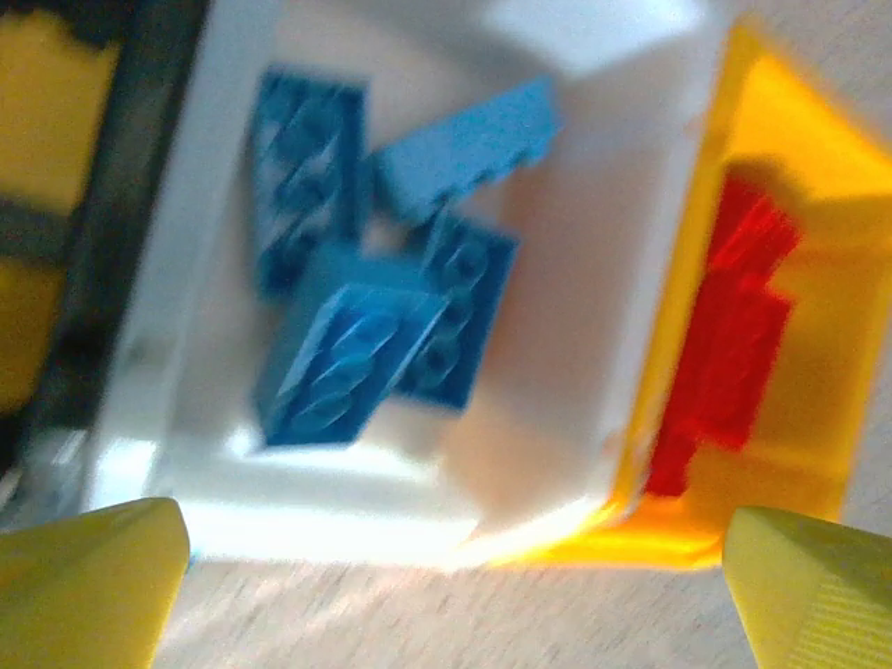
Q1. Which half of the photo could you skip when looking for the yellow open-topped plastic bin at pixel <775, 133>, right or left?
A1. left

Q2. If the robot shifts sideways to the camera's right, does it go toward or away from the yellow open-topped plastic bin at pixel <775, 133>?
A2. toward

